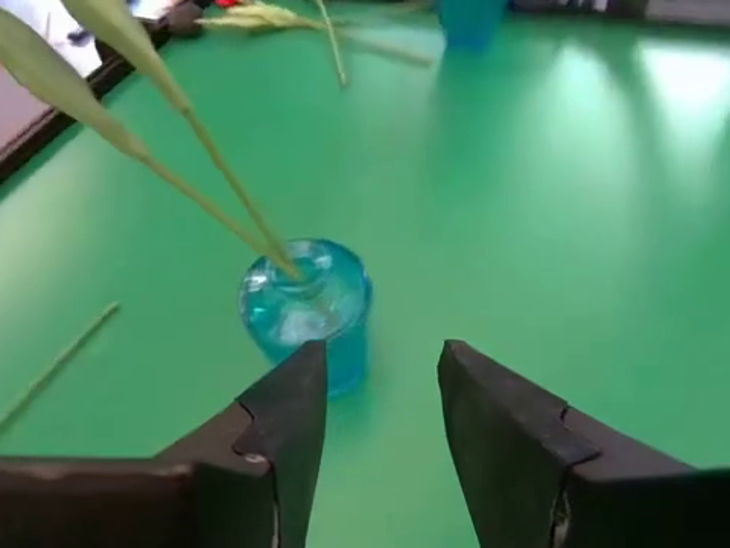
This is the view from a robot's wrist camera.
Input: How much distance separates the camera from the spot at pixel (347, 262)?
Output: 25.7 cm from the camera.
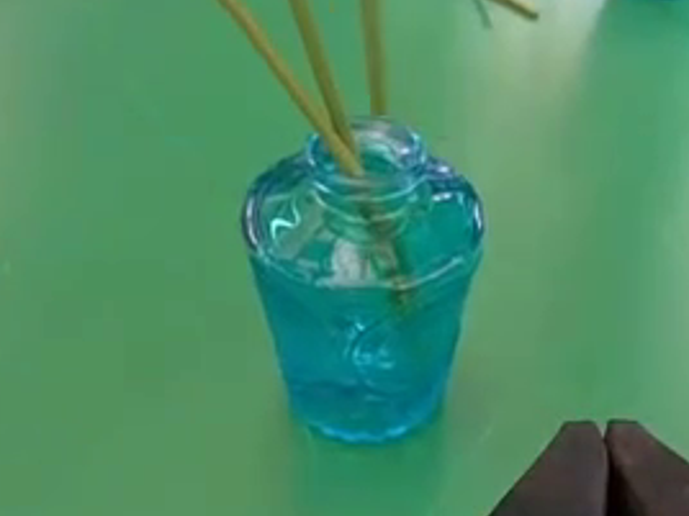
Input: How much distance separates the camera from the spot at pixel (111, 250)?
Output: 35.8 cm from the camera.
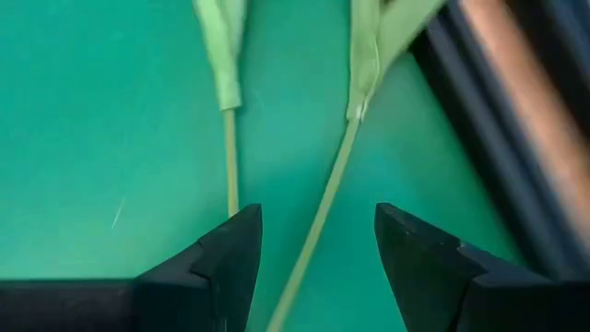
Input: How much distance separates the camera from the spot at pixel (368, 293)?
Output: 13.8 cm from the camera.
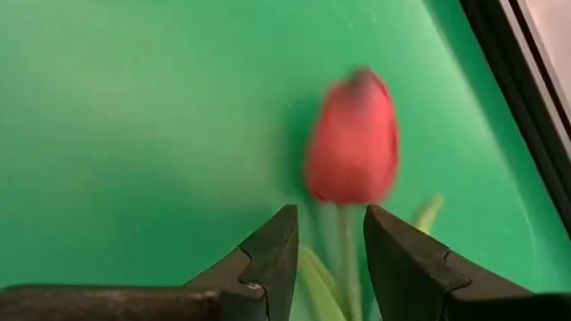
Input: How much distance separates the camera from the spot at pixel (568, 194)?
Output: 18.3 cm from the camera.
